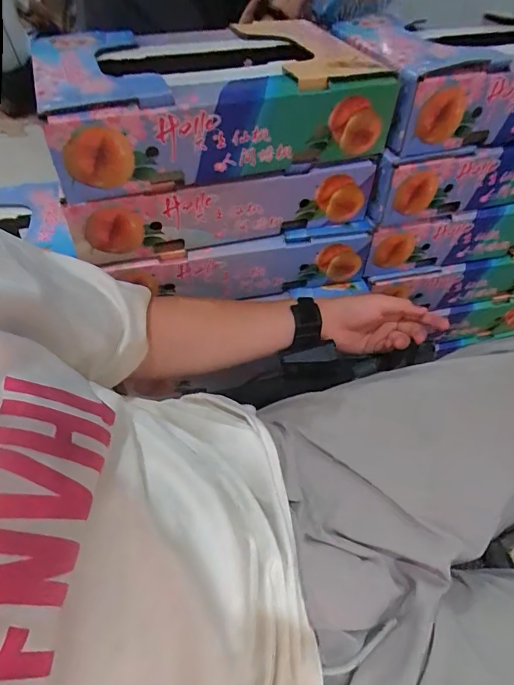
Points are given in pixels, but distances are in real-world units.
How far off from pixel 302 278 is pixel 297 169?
0.161 metres

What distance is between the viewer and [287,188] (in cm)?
59.1

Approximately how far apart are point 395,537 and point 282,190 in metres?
0.440

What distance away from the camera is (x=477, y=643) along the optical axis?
0.339 meters

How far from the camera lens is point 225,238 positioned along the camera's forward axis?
0.613m

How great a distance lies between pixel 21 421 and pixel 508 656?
38.8cm

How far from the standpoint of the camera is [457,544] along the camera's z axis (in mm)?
377

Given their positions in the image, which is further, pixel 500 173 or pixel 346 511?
pixel 500 173

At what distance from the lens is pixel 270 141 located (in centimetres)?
54.2

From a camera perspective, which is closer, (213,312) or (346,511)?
(346,511)

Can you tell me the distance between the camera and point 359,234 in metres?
0.654

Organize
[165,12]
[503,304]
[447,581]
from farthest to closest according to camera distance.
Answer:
[165,12] → [503,304] → [447,581]

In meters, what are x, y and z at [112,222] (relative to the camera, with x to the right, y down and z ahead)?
(-0.181, -0.150, 0.550)

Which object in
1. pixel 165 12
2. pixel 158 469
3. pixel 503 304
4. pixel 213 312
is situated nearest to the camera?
pixel 158 469

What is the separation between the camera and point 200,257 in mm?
617

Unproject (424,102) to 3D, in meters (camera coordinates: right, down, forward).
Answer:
(0.209, -0.298, 0.543)

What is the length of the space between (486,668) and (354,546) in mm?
124

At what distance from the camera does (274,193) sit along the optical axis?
588 mm

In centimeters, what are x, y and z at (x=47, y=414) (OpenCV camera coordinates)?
(-12.4, 4.2, 25.8)

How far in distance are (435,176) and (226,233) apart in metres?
0.304

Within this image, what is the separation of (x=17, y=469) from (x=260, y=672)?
0.211m

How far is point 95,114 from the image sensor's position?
453 mm

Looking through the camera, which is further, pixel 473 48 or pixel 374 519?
pixel 473 48
